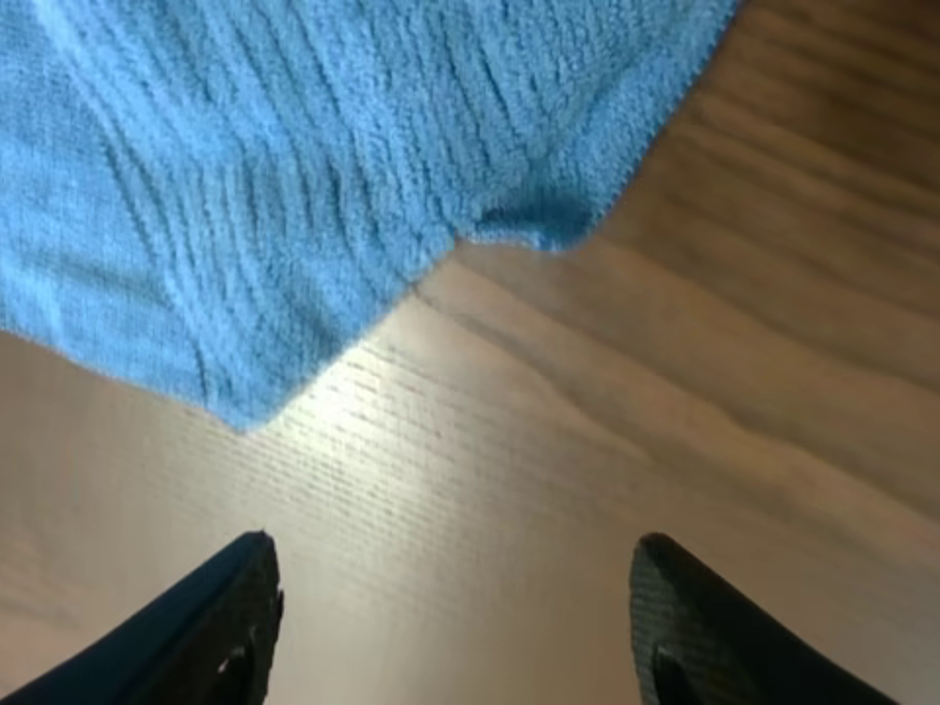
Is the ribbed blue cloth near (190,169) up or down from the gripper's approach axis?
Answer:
up
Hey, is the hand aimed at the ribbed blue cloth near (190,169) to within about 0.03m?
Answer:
no
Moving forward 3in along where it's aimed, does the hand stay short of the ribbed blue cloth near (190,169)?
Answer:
yes
